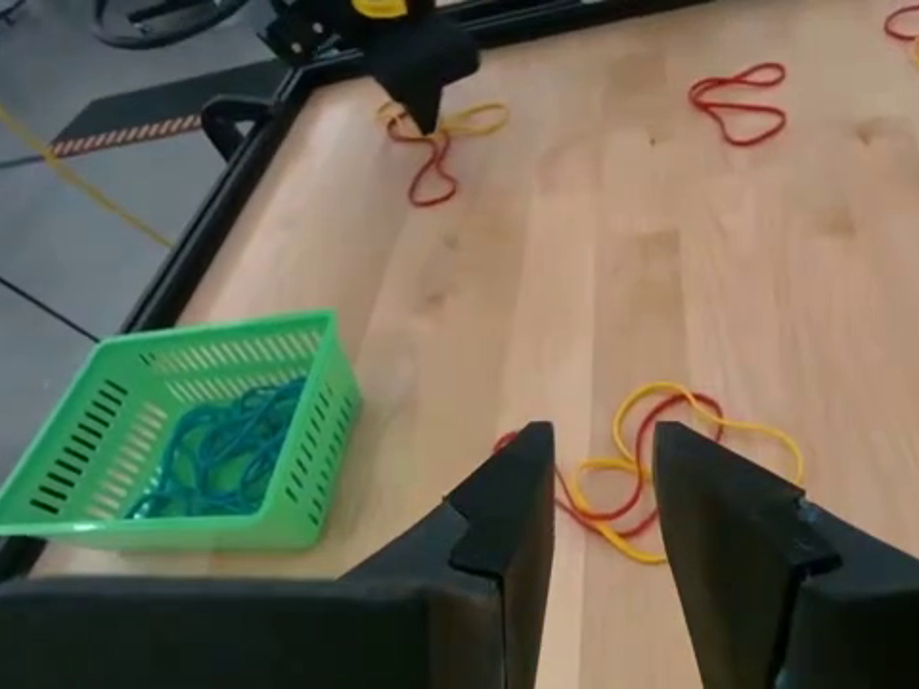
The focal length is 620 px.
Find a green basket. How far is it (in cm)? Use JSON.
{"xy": [161, 372], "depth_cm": 35.0}
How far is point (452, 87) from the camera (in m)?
0.544
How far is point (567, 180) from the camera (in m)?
0.421
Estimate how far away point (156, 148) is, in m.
2.637
